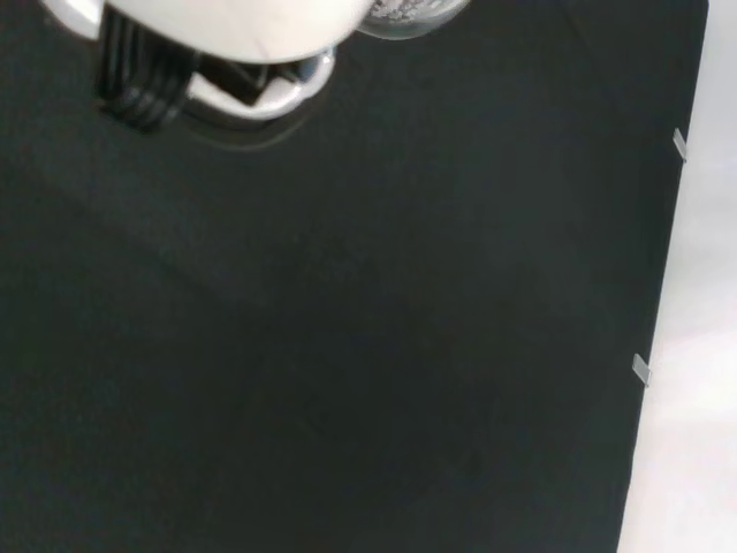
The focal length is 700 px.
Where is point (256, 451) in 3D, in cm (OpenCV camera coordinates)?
(-6.1, 9.2, 37.3)

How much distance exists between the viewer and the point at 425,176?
0.489m

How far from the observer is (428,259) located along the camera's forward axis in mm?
489

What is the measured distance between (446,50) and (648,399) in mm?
449

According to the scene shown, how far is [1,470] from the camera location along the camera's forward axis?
0.279 metres

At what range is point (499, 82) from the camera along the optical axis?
56.5cm

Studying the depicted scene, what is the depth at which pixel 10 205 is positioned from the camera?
0.285 meters

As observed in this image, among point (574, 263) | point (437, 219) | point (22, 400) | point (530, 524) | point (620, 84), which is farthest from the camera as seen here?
point (620, 84)

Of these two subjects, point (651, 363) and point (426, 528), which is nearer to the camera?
point (426, 528)

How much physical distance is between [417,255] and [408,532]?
0.602ft

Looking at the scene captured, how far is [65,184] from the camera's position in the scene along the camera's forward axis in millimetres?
302

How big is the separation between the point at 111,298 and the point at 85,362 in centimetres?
3.0

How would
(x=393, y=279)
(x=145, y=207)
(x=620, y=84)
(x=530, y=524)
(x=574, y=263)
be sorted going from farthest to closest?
(x=620, y=84)
(x=574, y=263)
(x=530, y=524)
(x=393, y=279)
(x=145, y=207)

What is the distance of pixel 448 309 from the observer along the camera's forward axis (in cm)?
50.5

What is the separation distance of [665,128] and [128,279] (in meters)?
0.708

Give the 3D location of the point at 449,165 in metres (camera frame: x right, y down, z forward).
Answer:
(0.057, -0.082, 0.511)

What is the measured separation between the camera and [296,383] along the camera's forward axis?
395mm

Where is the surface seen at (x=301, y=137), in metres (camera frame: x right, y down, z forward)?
(-0.041, -0.080, 0.403)

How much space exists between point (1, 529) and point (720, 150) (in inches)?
32.89

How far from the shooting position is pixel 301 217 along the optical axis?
40.2 cm

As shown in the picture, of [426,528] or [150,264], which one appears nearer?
[150,264]

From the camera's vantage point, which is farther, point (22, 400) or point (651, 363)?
point (651, 363)

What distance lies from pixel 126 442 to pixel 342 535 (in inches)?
6.17
